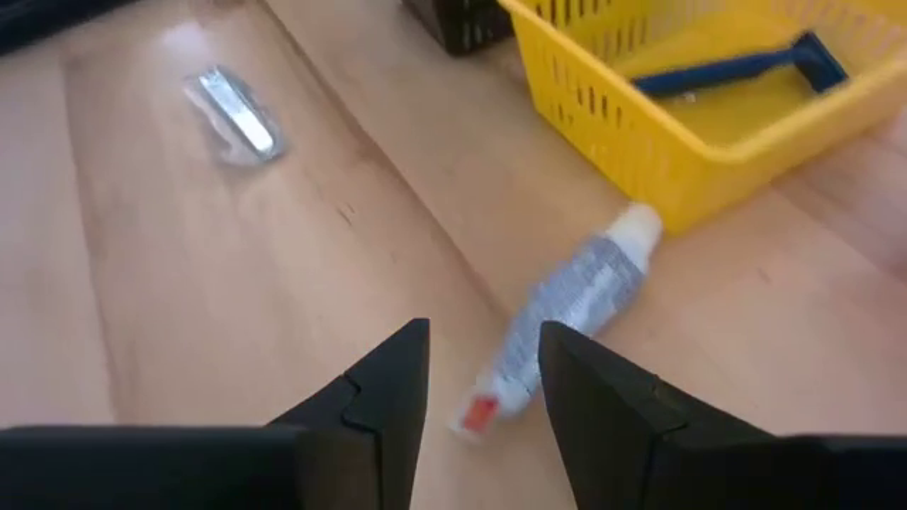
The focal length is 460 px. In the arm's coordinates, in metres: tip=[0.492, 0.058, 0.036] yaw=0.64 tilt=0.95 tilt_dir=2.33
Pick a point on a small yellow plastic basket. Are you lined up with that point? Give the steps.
Small yellow plastic basket: at (690, 149)
Going straight down, the gripper lands at: (502, 366)
Error right in the image: about 0.055 m
Error up in the image: about 0.047 m
Image right, in the arm's axes = (cos(yaw), sin(yaw)) = (cos(0.64), sin(0.64)) = (0.802, 0.597)
Image up, in the arm's axes = (-sin(yaw), cos(yaw)) = (-0.597, 0.802)
Move = error right * image right + error up * image up = 0.055 * (0.802, 0.597) + 0.047 * (-0.597, 0.802) = (0.016, 0.071) m
Target = tip + move = (0.492, 0.058) + (0.016, 0.071) = (0.508, 0.129) m
Distance to move = sqrt(0.016^2 + 0.071^2) = 0.073 m
Lined up (within 0.02 m)? 0.073 >= 0.02, so no
